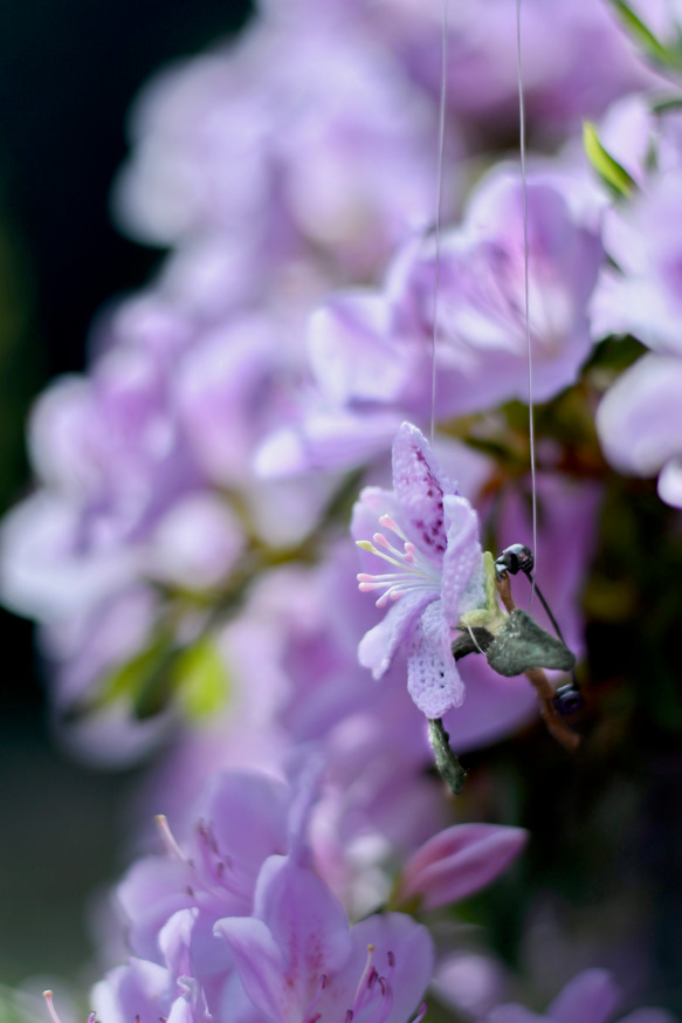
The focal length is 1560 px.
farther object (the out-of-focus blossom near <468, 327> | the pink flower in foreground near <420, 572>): out-of-focus blossom
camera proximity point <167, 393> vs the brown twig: brown twig
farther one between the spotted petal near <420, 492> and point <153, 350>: point <153, 350>
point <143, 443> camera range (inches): 12.1
